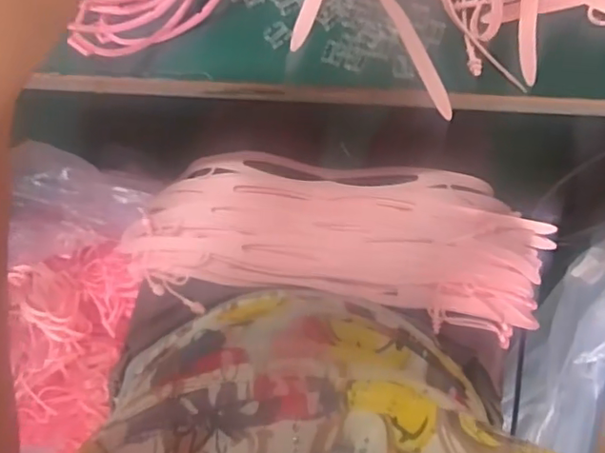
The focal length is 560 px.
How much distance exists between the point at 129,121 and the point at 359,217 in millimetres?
707

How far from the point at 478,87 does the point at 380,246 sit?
0.569 ft

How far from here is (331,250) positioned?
0.538 m

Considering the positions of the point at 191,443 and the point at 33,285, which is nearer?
the point at 191,443

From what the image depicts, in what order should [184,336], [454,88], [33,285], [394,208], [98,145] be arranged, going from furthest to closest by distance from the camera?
[98,145] > [33,285] > [394,208] > [184,336] > [454,88]

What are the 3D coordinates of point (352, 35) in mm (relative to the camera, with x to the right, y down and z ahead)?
(41, -154, 455)

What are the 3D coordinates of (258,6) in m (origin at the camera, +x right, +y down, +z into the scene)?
(-0.036, -0.180, 0.461)

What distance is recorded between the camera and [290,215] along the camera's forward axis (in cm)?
55.0

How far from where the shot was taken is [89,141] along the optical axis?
3.491ft

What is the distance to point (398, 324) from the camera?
1.627ft

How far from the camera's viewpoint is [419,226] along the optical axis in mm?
545

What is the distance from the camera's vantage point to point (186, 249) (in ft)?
1.743

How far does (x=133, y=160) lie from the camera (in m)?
1.139

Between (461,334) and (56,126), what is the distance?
80.9 centimetres

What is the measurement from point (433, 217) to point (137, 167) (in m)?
0.768

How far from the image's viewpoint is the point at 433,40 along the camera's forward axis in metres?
0.452

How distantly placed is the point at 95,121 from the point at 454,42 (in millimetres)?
795

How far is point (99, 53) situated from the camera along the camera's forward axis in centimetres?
41.4

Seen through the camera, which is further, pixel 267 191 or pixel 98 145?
pixel 98 145

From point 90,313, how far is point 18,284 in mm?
135

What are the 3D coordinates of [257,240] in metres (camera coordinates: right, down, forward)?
(-0.042, 0.013, 0.533)

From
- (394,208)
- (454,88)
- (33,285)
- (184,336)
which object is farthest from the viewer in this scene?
(33,285)

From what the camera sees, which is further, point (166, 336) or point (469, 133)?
point (469, 133)
